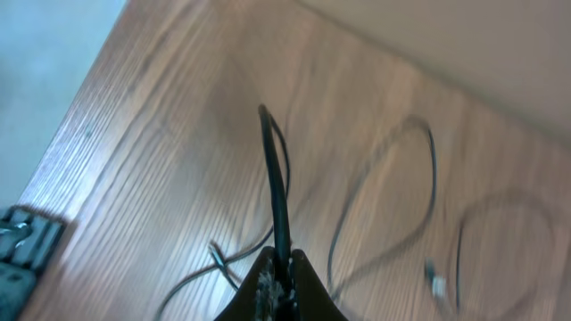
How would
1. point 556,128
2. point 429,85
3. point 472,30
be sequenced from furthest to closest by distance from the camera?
point 556,128, point 429,85, point 472,30

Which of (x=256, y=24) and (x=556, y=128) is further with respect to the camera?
(x=556, y=128)

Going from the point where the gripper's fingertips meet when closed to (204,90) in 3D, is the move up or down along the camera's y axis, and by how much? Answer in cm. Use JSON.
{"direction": "up", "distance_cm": 13.0}

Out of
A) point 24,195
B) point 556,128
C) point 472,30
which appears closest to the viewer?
point 24,195

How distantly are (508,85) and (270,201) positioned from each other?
1.387 feet

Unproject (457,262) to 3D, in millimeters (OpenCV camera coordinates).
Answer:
(275, 163, 462)

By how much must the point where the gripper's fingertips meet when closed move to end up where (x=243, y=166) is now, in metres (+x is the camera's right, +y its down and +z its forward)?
(-0.058, -0.027, 0.303)

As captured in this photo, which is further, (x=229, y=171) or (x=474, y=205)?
(x=474, y=205)

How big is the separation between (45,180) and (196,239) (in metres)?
0.192

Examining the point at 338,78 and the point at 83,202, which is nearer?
the point at 83,202

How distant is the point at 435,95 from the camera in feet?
1.573

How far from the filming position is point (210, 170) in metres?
0.388

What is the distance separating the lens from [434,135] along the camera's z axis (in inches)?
18.61

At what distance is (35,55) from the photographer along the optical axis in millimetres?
936

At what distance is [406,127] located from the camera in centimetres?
46.1

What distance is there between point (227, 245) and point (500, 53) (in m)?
0.469

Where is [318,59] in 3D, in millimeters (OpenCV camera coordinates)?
(48, -154, 437)

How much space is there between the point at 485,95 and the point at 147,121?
0.544 meters

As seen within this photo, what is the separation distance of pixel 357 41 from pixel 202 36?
9.23 inches

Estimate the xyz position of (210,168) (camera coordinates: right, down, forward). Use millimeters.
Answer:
(-102, 11, 388)

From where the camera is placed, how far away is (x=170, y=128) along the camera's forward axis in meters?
0.382

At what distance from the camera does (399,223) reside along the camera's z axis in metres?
0.444

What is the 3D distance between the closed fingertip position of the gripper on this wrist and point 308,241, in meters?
0.326

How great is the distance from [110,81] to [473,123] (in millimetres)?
562

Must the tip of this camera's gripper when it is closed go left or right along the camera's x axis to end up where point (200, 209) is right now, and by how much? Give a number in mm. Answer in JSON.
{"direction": "left", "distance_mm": 112}

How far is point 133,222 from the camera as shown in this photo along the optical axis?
1.187 feet

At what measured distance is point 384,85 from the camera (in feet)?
1.506
